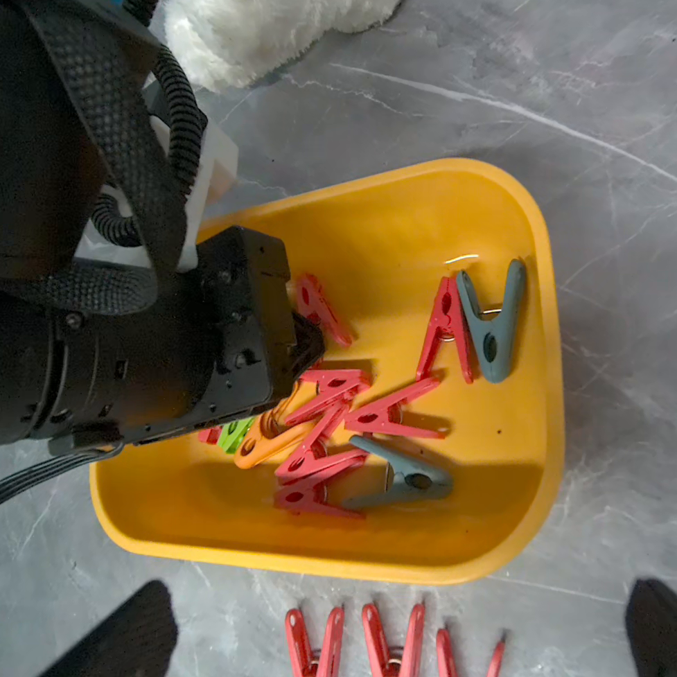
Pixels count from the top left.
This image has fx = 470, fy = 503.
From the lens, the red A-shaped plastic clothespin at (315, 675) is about 22.6 cm away.
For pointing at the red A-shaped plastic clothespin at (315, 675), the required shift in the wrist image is down.
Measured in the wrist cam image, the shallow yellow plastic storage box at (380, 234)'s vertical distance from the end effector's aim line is 2.5 cm up.
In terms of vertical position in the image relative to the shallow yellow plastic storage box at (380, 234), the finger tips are further down.
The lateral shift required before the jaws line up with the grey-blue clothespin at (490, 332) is 5.1 cm right.
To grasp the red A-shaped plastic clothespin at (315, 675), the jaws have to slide left.
